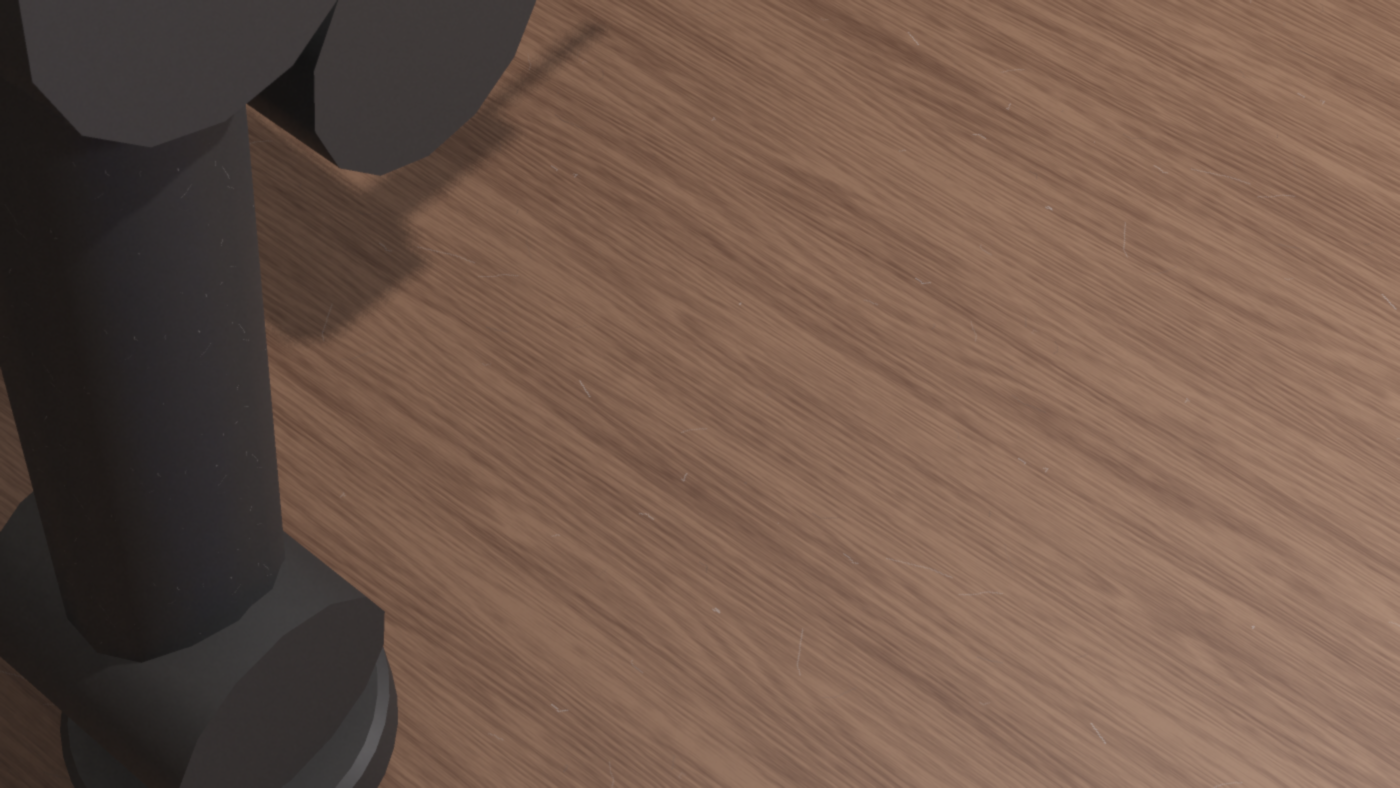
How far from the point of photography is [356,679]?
65.4 centimetres

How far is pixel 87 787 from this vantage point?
67.5 cm

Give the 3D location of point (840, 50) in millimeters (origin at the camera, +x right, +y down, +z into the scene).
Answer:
(73, -178, 922)

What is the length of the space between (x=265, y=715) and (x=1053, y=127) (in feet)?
1.644

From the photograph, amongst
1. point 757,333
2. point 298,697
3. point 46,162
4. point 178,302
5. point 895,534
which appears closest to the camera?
point 46,162

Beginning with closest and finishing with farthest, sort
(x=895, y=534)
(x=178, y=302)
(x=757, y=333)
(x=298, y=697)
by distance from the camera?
(x=178, y=302) → (x=298, y=697) → (x=895, y=534) → (x=757, y=333)

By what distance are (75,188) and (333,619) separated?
227 mm

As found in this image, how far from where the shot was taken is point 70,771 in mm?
681

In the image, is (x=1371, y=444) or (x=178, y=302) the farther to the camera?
(x=1371, y=444)

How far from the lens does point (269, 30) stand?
404 mm

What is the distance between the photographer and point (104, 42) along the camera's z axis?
14.29 inches

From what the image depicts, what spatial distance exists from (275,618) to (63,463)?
0.105 metres

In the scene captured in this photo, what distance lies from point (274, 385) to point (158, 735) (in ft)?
0.838

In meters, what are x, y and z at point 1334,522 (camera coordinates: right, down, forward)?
(0.279, 0.057, 0.782)

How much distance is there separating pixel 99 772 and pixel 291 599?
0.144 metres

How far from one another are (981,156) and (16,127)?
0.568 metres

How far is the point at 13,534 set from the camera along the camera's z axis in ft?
1.989

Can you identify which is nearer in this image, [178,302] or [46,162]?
[46,162]

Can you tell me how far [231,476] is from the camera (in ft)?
1.745

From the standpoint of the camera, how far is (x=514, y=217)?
0.862 m

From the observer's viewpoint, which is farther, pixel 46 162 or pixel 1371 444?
pixel 1371 444

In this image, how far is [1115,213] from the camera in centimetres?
86.9

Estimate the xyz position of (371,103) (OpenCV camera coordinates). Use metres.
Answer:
(-0.095, -0.084, 0.512)
